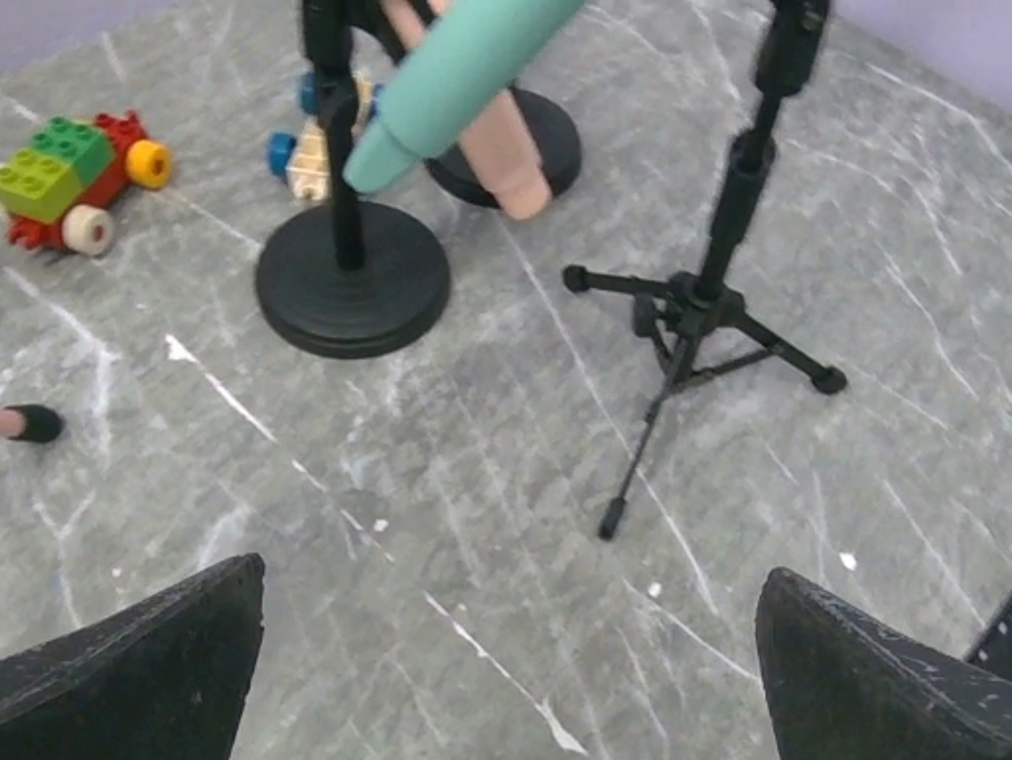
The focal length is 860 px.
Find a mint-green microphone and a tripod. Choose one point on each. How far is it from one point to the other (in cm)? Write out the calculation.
Mint-green microphone: pixel (407, 127), depth ≈ 30.3 cm
Tripod: pixel (687, 306), depth ≈ 41.8 cm
Difference across the image ≈ 12.6 cm
Depth difference = 41.8 − 30.3 = 11.5 cm
Total distance = √(difference across the image² + depth difference²) = √(12.6² + 11.5²) = 17.1 cm
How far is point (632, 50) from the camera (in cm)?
66.1
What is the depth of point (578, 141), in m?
0.584
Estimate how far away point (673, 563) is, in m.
0.439
